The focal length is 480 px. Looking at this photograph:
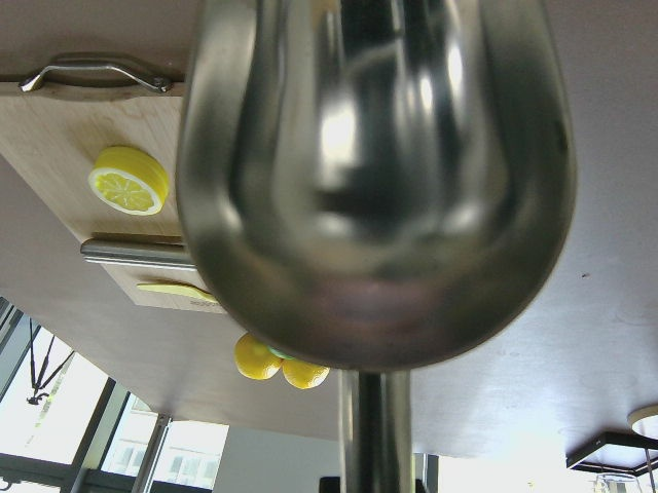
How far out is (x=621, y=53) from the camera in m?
0.266

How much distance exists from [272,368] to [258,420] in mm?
507

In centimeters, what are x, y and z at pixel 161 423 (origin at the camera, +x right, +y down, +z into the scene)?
(-41.8, 44.4, 117.9)

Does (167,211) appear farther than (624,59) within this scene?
Yes

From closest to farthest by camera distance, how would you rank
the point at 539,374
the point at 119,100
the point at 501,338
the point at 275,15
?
the point at 275,15 → the point at 119,100 → the point at 501,338 → the point at 539,374

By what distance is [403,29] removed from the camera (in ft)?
0.336

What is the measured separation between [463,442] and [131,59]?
3.004 feet

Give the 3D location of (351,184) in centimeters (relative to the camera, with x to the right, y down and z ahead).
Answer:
(0.5, -1.3, 10.3)

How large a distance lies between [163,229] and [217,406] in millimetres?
685

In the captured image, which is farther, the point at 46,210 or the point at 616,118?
the point at 46,210

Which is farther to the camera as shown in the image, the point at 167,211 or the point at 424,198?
the point at 167,211

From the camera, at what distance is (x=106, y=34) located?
0.309m

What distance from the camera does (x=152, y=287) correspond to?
549 mm

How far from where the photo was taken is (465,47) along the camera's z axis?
0.109 metres

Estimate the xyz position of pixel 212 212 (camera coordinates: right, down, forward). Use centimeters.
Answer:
(-2.9, -0.8, 11.5)

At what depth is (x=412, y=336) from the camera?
0.112 meters

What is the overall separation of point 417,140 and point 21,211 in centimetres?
52.9

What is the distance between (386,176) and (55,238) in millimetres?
544

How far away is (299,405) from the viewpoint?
92.4cm

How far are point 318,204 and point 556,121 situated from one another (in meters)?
0.088

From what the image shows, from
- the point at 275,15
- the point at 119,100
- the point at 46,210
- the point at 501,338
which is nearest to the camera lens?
the point at 275,15

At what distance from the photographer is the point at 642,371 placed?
581mm

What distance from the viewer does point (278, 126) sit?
0.346 feet
